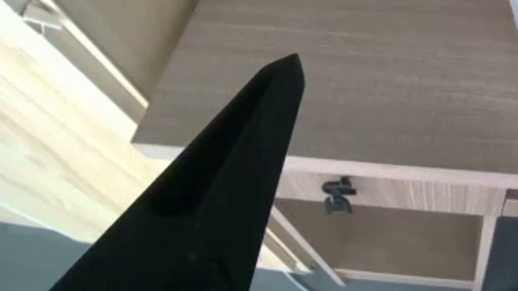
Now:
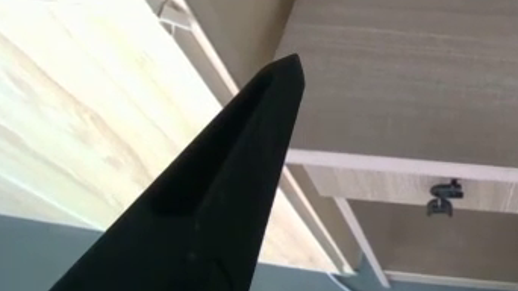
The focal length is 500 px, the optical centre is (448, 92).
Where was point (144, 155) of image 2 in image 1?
[63, 154]
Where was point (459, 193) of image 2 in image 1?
[351, 190]
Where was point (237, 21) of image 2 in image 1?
[128, 20]
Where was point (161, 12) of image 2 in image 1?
[24, 12]
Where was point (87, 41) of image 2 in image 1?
out of view
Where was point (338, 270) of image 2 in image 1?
[291, 268]
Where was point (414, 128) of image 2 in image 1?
[299, 125]
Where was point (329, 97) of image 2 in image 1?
[219, 95]
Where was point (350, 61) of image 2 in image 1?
[245, 59]
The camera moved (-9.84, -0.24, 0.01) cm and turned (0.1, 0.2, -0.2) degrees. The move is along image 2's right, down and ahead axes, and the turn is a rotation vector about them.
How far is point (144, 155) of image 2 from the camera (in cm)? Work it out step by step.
In image 1: (63, 154)
Lens distortion: too large to triangulate
Depth by eye: about 56.2 cm
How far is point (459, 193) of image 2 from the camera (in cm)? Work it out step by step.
In image 1: (351, 190)
Lens distortion: small
Without the rotation = (351, 190) rotated by (-0.1, -0.2, 0.2) degrees = (349, 191)
Parallax in x = 349 - 459 = -110 px
Pixels from centre = 349 - 448 = -99 px
Depth = (focal length * move right - pixels from centre * move ahead) / parallax = (500 * (-9.84) - (-99) * 0.01) / (-110) = (-4920 - (-0.99)) / (-110) = -4919.01 / (-110) = 44.7 cm
